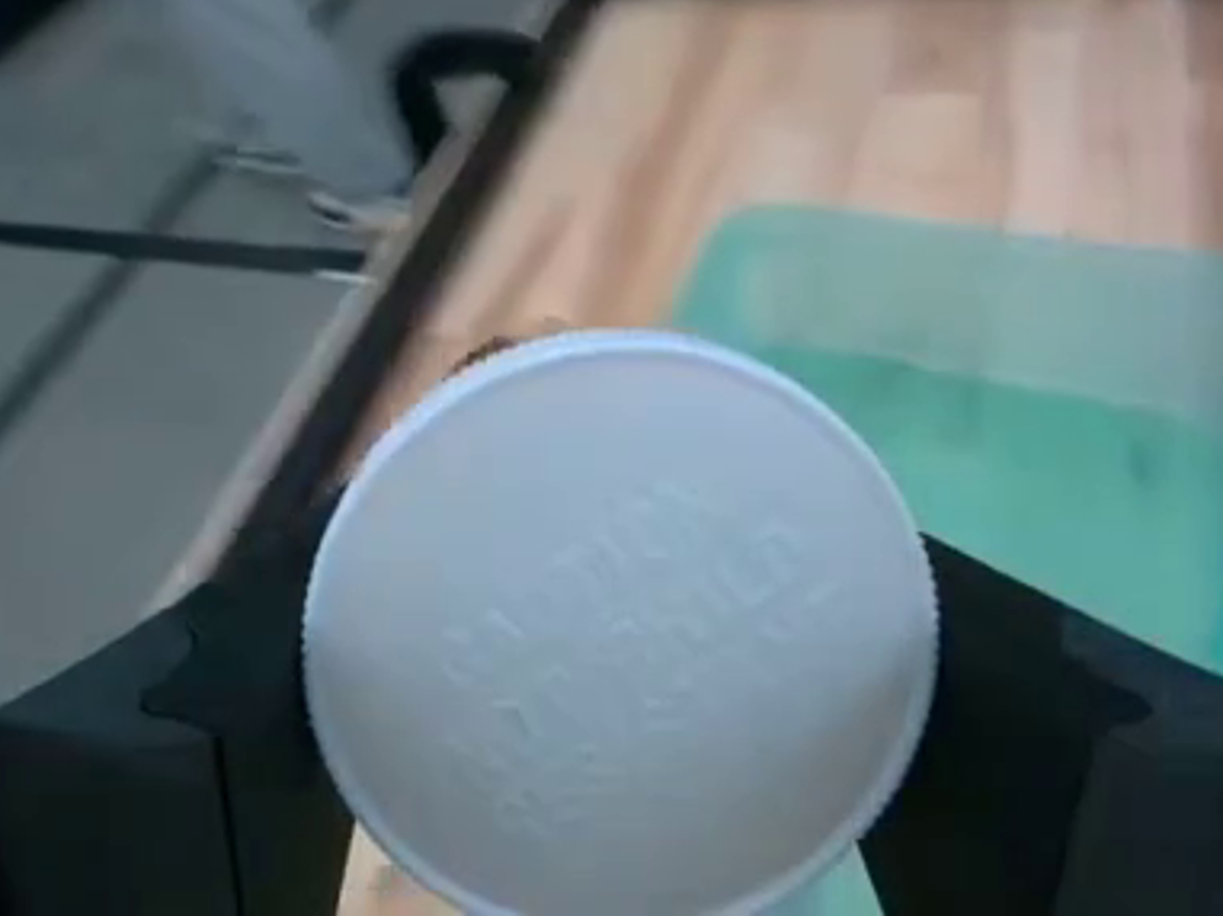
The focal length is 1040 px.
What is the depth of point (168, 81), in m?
2.65
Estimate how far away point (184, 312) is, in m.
1.96
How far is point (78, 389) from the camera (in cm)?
189.3
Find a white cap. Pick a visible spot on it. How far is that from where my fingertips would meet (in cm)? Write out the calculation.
Where the fingertips would meet: at (597, 534), depth: about 11.0 cm
White cap: at (616, 632), depth: about 7.5 cm
Ahead = object depth - fingertip depth = 7.5 - 11.0 = -3.5 cm
Right of the fingertips: about -0.2 cm
Down from the fingertips: about 0.1 cm
Total distance = sqrt(ahead^2 + right^2 + down^2) = sqrt((-3.5)^2 + (-0.2)^2 + 0.1^2) = 3.5 cm
